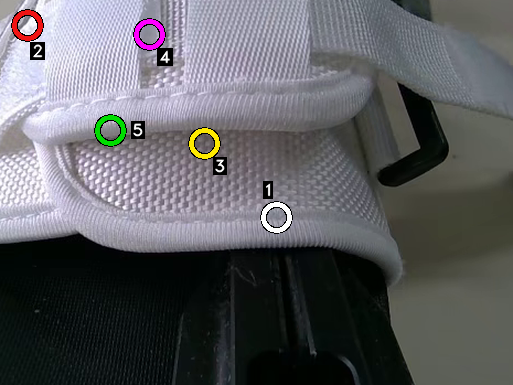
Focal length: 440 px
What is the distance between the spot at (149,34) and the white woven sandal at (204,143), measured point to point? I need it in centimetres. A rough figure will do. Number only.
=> 2
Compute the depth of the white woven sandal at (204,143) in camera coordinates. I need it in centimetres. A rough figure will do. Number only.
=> 7
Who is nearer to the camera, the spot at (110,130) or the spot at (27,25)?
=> spot at (110,130)
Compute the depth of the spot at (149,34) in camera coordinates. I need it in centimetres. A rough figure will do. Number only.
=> 7
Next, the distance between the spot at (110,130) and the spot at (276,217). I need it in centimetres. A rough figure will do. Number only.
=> 3
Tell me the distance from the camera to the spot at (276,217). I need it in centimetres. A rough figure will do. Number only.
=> 7
